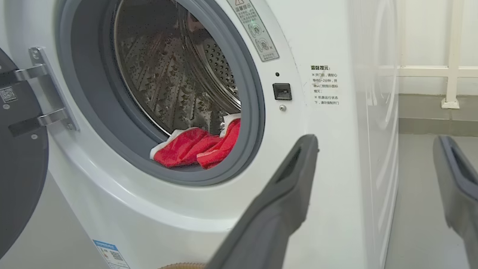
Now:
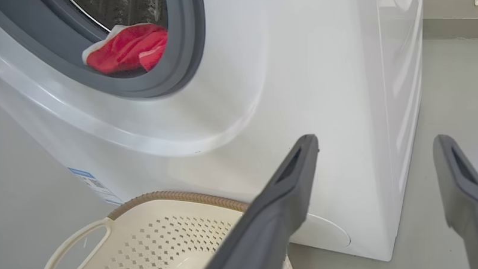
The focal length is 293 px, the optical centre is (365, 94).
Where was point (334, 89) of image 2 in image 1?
[339, 187]
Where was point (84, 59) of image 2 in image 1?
[152, 155]
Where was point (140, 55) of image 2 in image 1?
[198, 155]
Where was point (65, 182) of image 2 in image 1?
[68, 257]
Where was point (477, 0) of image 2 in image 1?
[443, 104]
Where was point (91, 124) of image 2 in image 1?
[140, 203]
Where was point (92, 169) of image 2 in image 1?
[119, 243]
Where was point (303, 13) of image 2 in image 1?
[327, 146]
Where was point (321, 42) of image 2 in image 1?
[335, 161]
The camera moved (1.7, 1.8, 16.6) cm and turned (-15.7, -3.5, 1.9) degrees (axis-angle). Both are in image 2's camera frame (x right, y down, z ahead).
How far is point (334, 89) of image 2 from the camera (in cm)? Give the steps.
Match in image 1: (339, 187)
Lens distortion: small
Corrected for the turn = (339, 187) rotated by (15.7, 3.5, -1.9) degrees = (360, 104)
Parallax in x = 360 − 334 = 26 px
Pixels from centre = 360 − 365 = -5 px
Depth = (focal length × move right − pixels from centre × move ahead) ÷ parallax = (293 × 1.7 − (-5) × 16.6) ÷ 26 = (498.1 − (-83)) ÷ 26 = 581.1 ÷ 26 = 22.4 cm
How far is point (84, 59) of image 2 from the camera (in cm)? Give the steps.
Match in image 1: (152, 155)
Lens distortion: too large to triangulate
Depth by eye ≈ 33.2 cm
